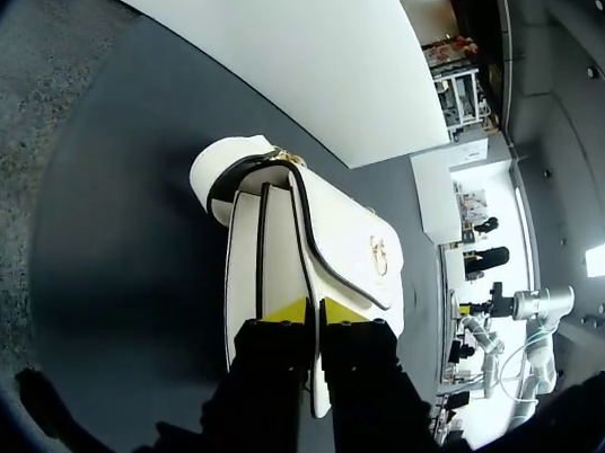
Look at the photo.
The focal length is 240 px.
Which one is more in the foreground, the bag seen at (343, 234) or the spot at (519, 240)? The bag seen at (343, 234).
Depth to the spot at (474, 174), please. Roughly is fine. 4.3 m.
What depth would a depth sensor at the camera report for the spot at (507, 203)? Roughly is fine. 3.9 m.
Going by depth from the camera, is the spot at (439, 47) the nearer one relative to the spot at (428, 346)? No.
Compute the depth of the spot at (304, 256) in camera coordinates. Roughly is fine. 0.1 m.
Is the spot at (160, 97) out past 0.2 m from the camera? No.
